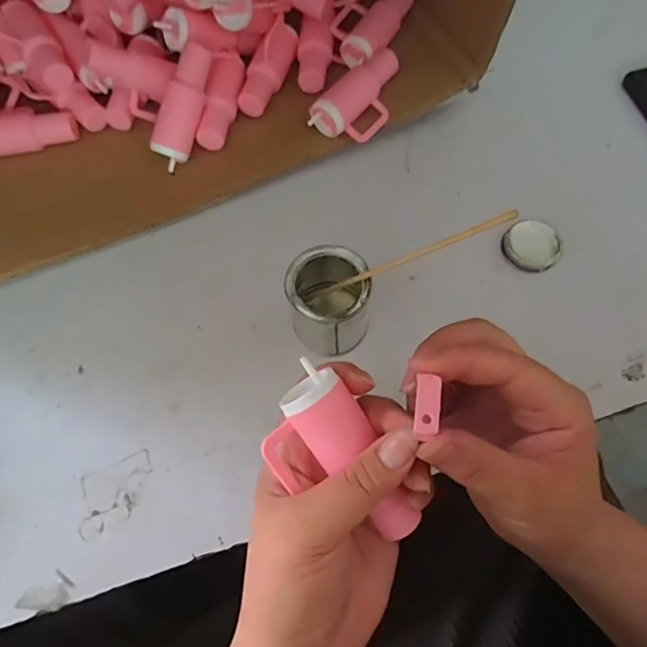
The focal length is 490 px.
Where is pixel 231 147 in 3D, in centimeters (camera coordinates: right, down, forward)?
(-7.3, -14.0, 39.1)

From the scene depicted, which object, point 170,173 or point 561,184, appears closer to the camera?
point 170,173

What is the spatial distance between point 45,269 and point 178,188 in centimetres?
11.6

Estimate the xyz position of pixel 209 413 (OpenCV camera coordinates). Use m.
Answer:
(-0.077, 0.060, 0.329)

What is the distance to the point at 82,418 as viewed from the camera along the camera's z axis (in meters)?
0.327

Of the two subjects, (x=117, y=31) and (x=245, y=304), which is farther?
(x=117, y=31)

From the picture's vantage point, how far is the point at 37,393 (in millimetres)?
336

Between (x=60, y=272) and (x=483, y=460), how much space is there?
1.063ft

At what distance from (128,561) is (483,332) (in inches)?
9.64

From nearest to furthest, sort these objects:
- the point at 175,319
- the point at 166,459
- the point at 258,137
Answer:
the point at 166,459 < the point at 175,319 < the point at 258,137

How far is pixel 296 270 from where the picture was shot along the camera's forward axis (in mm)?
304

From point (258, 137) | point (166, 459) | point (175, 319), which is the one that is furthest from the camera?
point (258, 137)

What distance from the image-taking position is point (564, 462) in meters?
0.213

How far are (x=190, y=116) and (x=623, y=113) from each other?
1.150 ft

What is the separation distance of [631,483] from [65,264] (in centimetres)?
99.2

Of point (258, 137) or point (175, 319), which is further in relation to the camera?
point (258, 137)

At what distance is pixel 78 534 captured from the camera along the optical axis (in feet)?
0.988

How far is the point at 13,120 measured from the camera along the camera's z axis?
386 mm

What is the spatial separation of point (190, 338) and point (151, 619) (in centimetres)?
27.1

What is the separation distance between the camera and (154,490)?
1.017 ft

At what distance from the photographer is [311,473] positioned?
0.755 feet

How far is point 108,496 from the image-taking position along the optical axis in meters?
0.308

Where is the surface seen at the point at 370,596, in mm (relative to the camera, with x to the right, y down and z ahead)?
(22, 125, 225)
